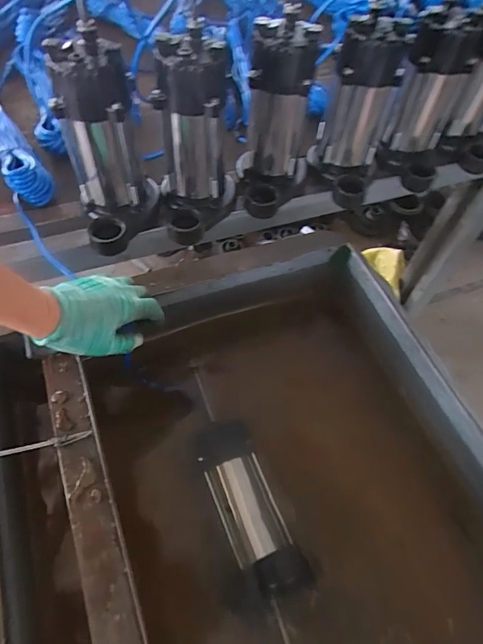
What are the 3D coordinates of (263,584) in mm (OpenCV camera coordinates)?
(24, 291, 459)

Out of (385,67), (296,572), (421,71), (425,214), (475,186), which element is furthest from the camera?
(425,214)

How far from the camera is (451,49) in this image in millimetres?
604

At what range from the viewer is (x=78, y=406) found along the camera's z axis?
1.602 feet

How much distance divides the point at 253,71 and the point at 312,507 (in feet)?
1.964

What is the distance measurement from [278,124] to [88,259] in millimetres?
348

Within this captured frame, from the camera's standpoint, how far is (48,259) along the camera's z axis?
0.589 metres

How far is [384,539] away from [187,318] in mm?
426

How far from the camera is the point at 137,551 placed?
1.750ft

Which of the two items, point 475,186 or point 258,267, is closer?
point 258,267

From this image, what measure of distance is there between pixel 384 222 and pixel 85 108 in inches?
56.30

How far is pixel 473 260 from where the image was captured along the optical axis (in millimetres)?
1485

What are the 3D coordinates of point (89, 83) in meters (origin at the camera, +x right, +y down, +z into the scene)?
(-0.170, -0.268, 0.465)

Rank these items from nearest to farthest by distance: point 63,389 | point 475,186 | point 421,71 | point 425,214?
1. point 63,389
2. point 421,71
3. point 475,186
4. point 425,214

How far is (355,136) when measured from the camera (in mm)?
662

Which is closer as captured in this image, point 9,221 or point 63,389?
point 63,389

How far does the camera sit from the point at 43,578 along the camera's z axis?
500 mm

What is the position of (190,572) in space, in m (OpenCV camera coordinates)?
(-0.063, 0.313, 0.518)

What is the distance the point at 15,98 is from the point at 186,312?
21.08 inches

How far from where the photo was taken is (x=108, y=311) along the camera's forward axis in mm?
464

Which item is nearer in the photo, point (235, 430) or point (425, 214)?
point (235, 430)

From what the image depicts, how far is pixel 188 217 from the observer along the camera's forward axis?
2.052 feet

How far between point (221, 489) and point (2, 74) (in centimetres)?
87.7
